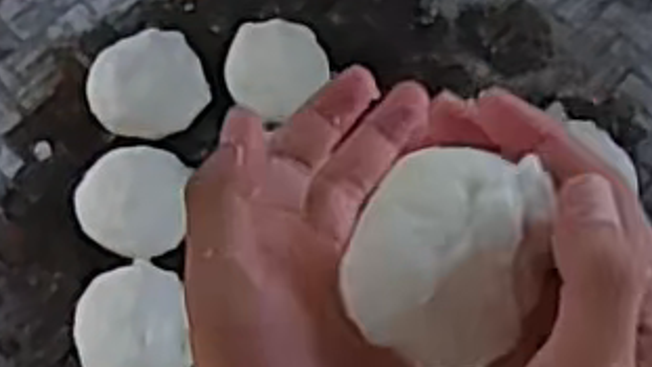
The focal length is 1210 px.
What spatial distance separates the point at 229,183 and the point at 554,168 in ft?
0.321

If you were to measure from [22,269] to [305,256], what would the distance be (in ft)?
1.512

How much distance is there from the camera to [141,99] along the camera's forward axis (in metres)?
0.873

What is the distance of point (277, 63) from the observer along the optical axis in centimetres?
89.4

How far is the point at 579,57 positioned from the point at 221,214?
636mm

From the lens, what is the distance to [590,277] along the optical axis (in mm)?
335

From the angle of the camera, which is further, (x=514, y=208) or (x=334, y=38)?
(x=334, y=38)

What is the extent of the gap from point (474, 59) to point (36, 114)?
33.5 centimetres

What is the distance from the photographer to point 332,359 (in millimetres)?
376

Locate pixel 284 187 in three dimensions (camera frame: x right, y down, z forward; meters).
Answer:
(-0.014, 0.001, 0.414)

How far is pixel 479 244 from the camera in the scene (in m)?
0.355

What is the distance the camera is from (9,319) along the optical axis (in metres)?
0.811

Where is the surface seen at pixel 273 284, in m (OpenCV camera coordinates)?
(-0.016, 0.030, 0.361)

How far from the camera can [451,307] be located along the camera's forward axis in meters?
0.363

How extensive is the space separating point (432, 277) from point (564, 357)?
4.4 cm

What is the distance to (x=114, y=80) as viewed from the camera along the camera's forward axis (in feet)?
2.857

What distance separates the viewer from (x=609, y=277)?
33.4cm

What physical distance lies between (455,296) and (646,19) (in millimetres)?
667

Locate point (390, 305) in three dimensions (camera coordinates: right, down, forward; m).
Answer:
(0.019, 0.035, 0.356)
